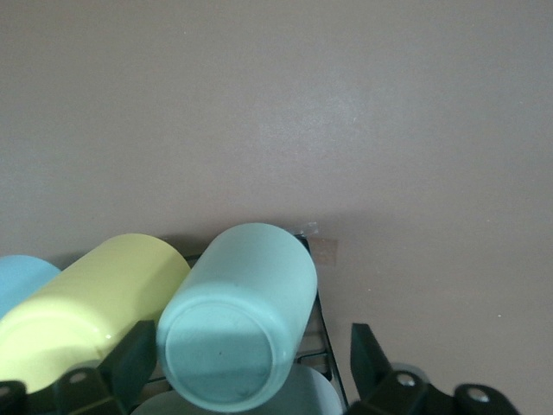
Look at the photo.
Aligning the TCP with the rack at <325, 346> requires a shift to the right.
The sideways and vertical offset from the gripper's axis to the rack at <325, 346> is 5 cm right and 8 cm down.
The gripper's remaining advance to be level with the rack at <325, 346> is 12 cm.
